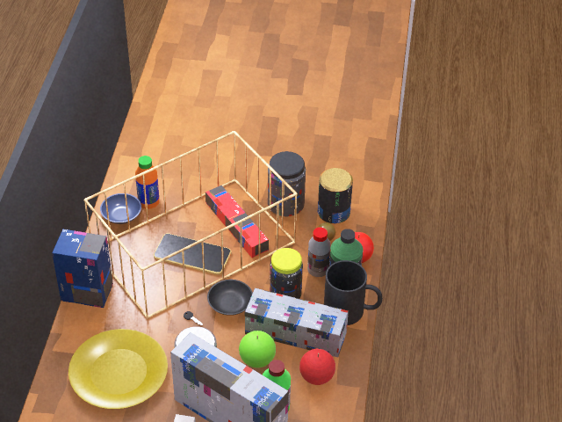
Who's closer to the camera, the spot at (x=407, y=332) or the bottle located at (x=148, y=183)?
It's the bottle located at (x=148, y=183).

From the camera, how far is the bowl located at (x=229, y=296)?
Its depth is about 2.48 meters.

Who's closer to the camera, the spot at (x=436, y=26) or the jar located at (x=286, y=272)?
The jar located at (x=286, y=272) is the nearer one.

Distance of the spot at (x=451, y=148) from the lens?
4.06 meters from the camera.

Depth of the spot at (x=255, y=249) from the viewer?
It's roughly 2.55 meters from the lens.

